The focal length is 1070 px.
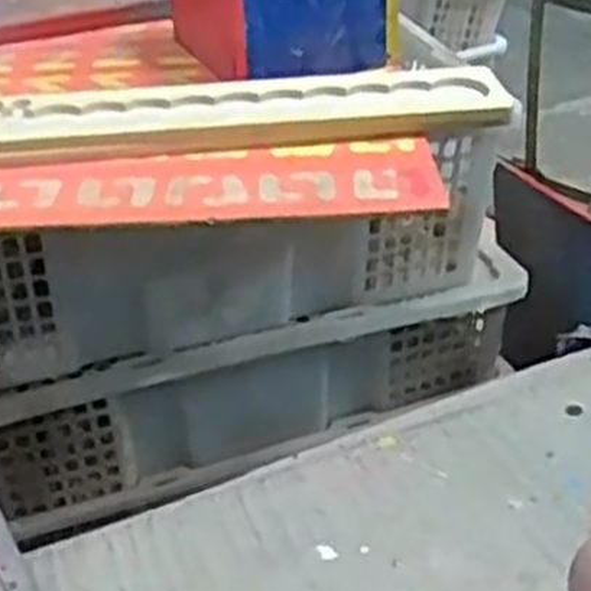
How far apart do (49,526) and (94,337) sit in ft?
0.53

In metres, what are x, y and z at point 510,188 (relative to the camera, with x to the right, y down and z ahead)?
(0.182, -0.090, 0.900)

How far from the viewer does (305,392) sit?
873 millimetres

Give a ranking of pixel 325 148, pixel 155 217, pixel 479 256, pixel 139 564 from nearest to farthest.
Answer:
pixel 139 564, pixel 155 217, pixel 325 148, pixel 479 256

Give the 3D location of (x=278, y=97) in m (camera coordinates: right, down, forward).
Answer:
(-0.012, -0.141, 0.767)

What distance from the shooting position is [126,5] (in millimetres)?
919

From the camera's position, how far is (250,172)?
2.312 ft

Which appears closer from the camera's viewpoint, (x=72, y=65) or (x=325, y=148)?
(x=325, y=148)

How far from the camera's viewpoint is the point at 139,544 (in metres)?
0.60

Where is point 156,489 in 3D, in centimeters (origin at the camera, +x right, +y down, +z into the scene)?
(-11.2, 15.6, 87.0)

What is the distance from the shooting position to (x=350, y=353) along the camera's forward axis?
2.790ft

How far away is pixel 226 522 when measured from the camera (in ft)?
2.00

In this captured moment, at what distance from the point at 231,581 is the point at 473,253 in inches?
16.45

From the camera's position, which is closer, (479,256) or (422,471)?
(422,471)

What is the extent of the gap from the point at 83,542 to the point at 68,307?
20.8cm

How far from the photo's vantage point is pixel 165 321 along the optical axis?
0.81 meters

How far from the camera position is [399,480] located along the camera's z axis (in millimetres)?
623

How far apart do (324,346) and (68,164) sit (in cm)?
24.5

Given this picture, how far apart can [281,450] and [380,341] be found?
13.0cm

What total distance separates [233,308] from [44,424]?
0.535 ft

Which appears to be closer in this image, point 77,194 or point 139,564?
point 139,564

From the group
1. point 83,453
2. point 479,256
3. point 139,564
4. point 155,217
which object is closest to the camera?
point 139,564

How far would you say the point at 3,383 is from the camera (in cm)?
78.9
